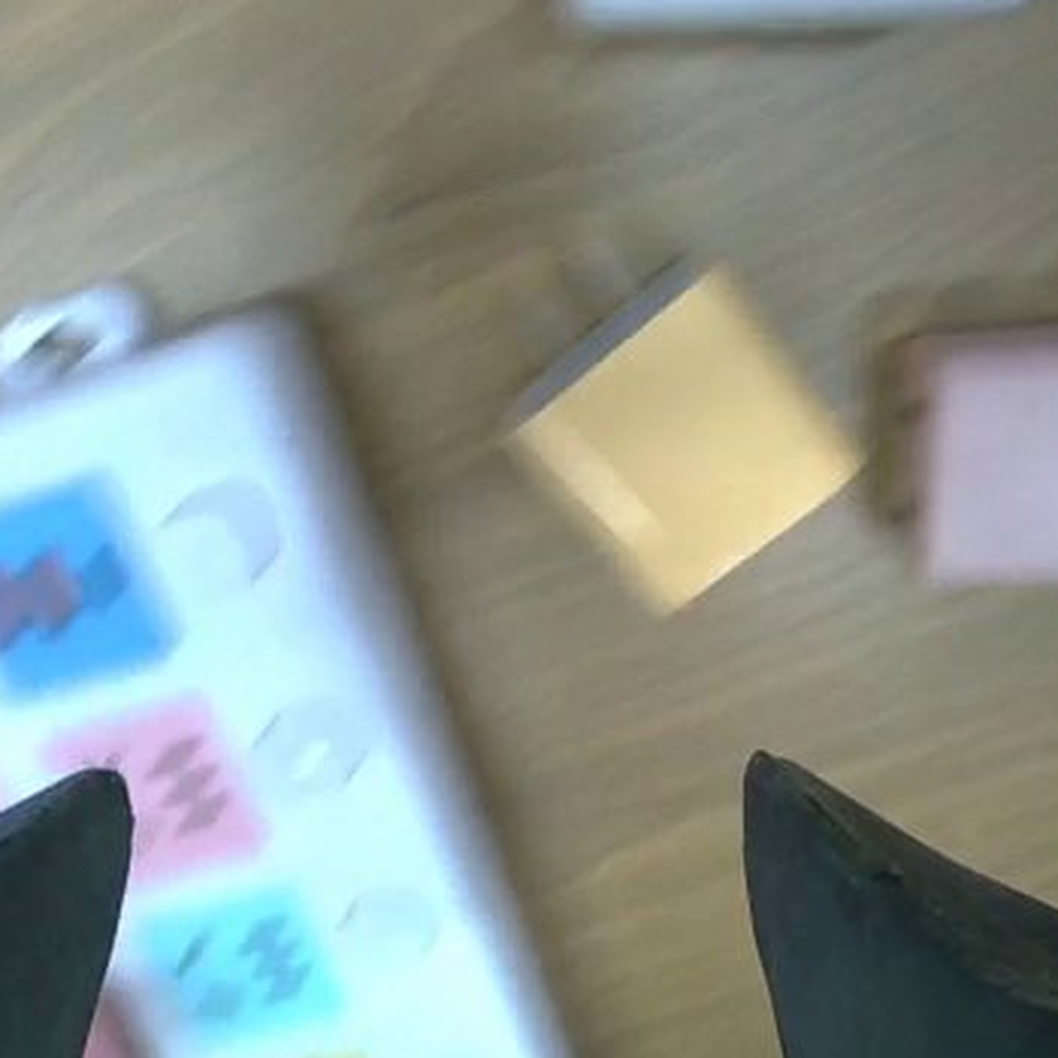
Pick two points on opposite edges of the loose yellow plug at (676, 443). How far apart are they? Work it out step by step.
True size ≈ 4.3 cm
Endpoints: (578, 525), (785, 353)
Size in pixels = √((785 − 578)² + (525 − 353)²) = 269 px
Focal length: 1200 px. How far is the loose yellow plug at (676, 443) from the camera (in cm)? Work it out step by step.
Distance from the camera = focal length × true size / size in pixels = 1200 × 4.3 / 269 = 19.2 cm
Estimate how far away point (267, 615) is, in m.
0.20
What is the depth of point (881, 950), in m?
0.10
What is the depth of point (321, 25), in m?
0.19
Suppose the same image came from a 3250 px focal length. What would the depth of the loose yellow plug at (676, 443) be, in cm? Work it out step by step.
Distance from the camera = focal length × true size / size in pixels = 3250 × 4.3 / 269 = 52.0 cm
